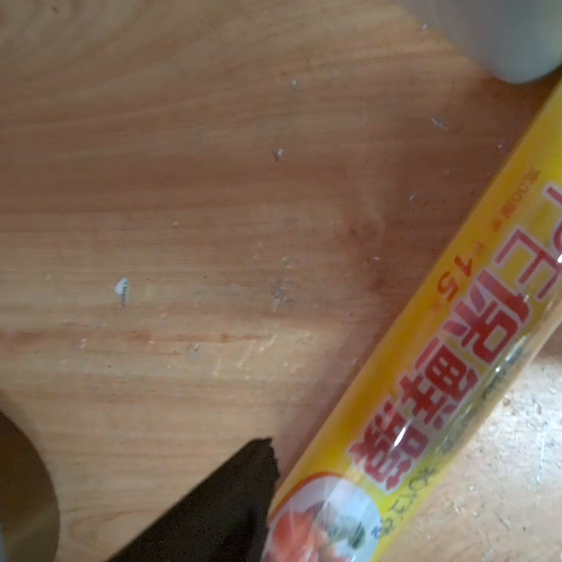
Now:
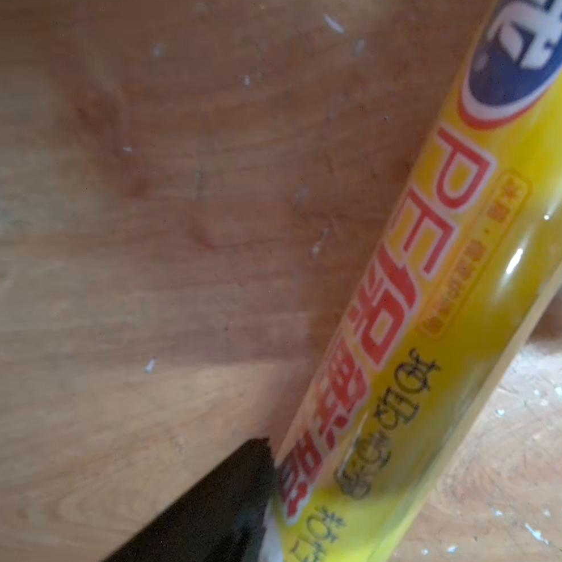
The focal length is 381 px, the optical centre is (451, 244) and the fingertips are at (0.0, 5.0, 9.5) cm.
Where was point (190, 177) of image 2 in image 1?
[413, 280]
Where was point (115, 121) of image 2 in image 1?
[373, 239]
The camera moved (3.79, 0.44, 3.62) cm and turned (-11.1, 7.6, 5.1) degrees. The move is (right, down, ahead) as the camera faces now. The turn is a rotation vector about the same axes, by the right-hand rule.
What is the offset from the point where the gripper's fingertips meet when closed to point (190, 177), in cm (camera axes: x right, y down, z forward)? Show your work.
Same point in image 1: (413, 280)
Lens distortion: small
Corrected for the turn = (413, 280) rotated by (11.1, -7.6, -5.1) degrees = (361, 212)
Parallax in x = 361 - 190 = 171 px
Pixels from centre = 361 - 451 = -90 px
Depth = (focal length * move right - pixels from centre * move ahead) / parallax = (381 * 3.79 - (-90) * 3.62) / 171 = (1443.99 - (-325.8)) / 171 = 1769.79 / 171 = 10.3 cm
Right of the camera = (x - centre x) * depth / focal length = (190 - 451) * 10.3 / 381 = -7.1 cm
Down from the camera = (y - centre y) * depth / focal length = (177 - 244) * 10.3 / 381 = -1.8 cm
From the fingertips = (right, down, depth) - fingertips = (-7.1, -1.8, 10.3) - (0.0, 5.0, 9.5) = (-7.1, -6.8, 0.8) cm
Between the fingers? no
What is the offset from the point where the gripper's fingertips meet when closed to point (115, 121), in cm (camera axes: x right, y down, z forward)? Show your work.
Same point in image 1: (373, 239)
Lens distortion: small
Corrected for the turn = (373, 239) rotated by (11.1, -7.6, -5.1) degrees = (313, 172)
Parallax in x = 313 - 115 = 198 px
Pixels from centre = 313 - 451 = -138 px
Depth = (focal length * move right - pixels from centre * move ahead) / parallax = (381 * 3.79 - (-138) * 3.62) / 198 = (1443.99 - (-499.56)) / 198 = 1943.55 / 198 = 9.8 cm
Right of the camera: about -8.7 cm
Down from the camera: about -3.0 cm
From the fingertips = (right, down, depth) - fingertips = (-8.7, -3.0, 9.8) - (0.0, 5.0, 9.5) = (-8.7, -8.0, 0.3) cm
Between the fingers? no
